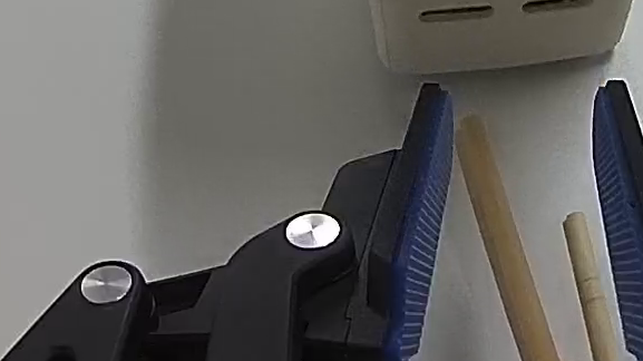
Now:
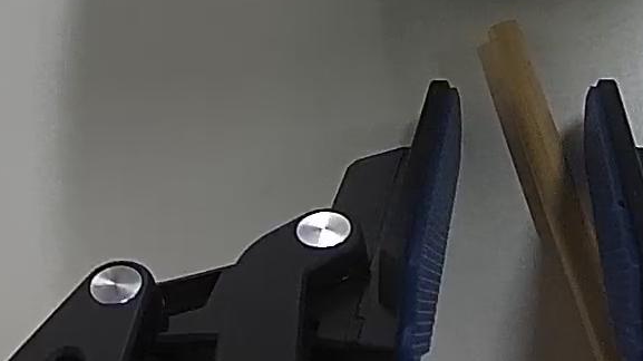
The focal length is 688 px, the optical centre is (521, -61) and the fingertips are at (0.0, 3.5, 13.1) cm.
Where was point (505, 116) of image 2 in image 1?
[471, 189]
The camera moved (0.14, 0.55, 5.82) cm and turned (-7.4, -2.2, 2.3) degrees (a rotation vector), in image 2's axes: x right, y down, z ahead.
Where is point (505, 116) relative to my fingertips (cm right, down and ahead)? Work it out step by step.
Match in image 1: (471, 189)
Lens distortion: too large to triangulate
Depth ≈ 11.9 cm
Right of the camera = (x − centre x) × depth / focal length = (505 − 521) × 11.9 / 688 = -0.3 cm
Down from the camera = (y − centre y) × depth / focal length = (116 − (-61)) × 11.9 / 688 = 3.1 cm
Offset = (right, down, depth) − fingertips = (-0.3, 3.1, 11.9) − (0.0, 3.5, 13.1) = (-0.3, -0.4, -1.2) cm
Between the fingers? yes
